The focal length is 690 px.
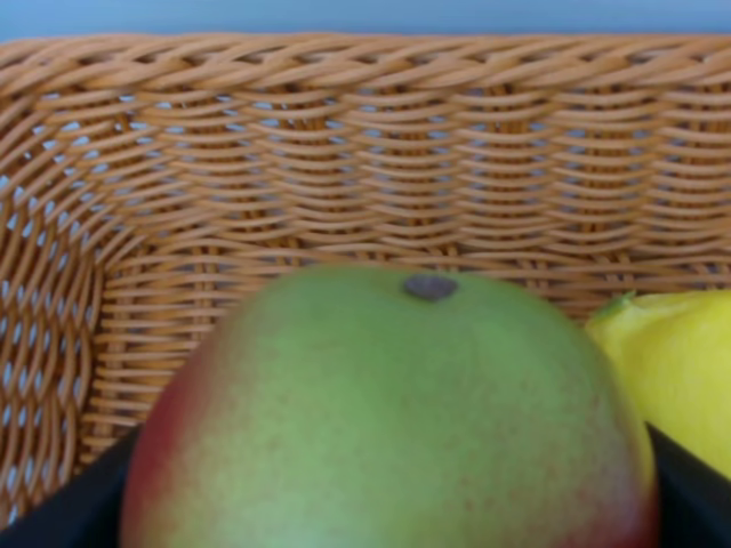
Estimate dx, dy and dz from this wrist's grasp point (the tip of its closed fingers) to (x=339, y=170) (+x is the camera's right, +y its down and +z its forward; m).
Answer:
(-0.012, -0.063, 0.086)

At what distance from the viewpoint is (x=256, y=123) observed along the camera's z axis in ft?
0.629

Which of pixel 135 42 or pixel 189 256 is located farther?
pixel 189 256

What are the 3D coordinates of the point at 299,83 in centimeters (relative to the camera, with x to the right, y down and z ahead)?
(-1.7, -5.0, 17.9)

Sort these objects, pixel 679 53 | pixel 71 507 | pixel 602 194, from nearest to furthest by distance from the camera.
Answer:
pixel 71 507
pixel 679 53
pixel 602 194

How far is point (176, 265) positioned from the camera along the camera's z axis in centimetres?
22.7

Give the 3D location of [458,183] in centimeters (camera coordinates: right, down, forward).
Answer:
(2.8, -2.8, 20.4)

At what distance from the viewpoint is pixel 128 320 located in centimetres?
22.3

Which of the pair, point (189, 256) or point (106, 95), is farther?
point (189, 256)

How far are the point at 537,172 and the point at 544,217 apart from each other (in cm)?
1.8

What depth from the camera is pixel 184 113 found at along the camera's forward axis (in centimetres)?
19.0

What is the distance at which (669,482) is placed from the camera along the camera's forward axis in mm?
107

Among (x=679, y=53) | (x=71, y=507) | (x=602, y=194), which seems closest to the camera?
(x=71, y=507)

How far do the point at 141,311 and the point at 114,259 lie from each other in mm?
21

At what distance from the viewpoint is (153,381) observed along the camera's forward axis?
21.7cm

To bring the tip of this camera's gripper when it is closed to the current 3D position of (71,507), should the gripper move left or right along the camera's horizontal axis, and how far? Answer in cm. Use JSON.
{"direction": "left", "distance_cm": 4.6}

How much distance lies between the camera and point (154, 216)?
0.731 ft

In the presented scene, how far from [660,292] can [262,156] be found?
12.7 centimetres

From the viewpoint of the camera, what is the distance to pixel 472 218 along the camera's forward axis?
0.214 meters

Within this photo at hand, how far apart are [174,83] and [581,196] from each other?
119mm

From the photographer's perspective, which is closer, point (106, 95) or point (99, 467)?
point (99, 467)

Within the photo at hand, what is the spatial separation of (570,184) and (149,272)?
13.6cm

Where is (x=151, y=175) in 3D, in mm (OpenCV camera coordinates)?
(-65, -31, 210)

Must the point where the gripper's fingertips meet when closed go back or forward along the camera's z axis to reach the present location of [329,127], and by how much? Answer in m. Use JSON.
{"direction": "forward", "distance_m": 0.072}

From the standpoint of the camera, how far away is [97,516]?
0.337 feet

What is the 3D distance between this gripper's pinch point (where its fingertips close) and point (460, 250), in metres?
0.112
